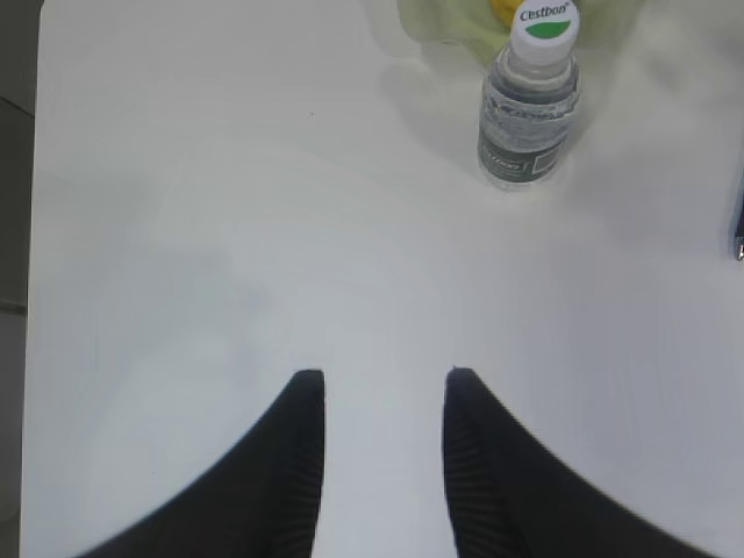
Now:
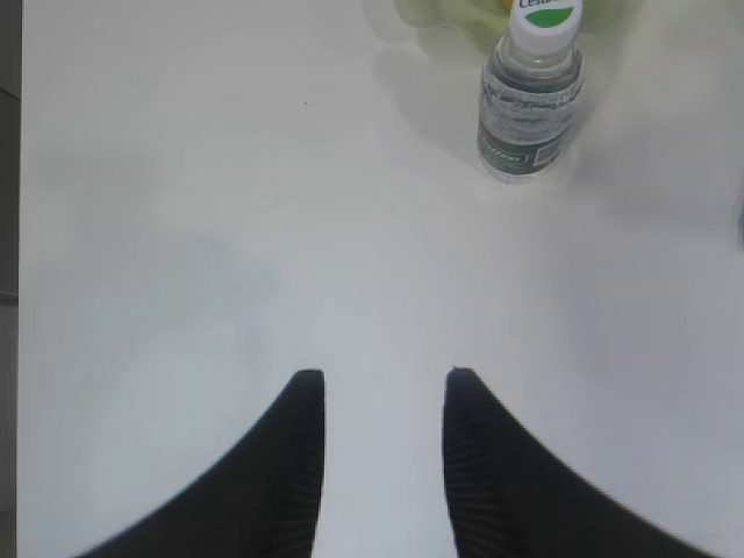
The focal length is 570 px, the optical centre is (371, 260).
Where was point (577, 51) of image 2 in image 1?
[575, 64]
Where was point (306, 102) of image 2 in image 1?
[312, 113]
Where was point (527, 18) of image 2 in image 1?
[527, 30]
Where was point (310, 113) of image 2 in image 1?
[317, 123]
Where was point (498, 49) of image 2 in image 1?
[498, 61]
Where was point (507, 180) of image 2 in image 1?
[506, 188]
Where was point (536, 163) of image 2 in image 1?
[534, 171]
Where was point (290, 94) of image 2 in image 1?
[297, 105]
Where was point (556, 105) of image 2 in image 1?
[554, 115]
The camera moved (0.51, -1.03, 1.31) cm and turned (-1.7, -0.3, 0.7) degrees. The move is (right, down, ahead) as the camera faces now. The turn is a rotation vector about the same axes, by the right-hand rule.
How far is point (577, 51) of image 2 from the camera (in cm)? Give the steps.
In image 1: (575, 64)
Lens distortion: small
With the camera's turn undone = (575, 64) rotated by (1.7, 0.3, -0.7) degrees = (578, 42)
Shift in y = 42 - 51 = -9 px, too small to triangulate
Estimated depth: about 29.5 cm
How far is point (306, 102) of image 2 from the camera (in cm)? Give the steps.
In image 1: (312, 113)
Lens distortion: small
With the camera's turn undone = (312, 113) rotated by (1.7, 0.3, -0.7) degrees = (313, 96)
Shift in x = 313 - 306 = 7 px, too small to triangulate
Estimated depth: about 47.3 cm
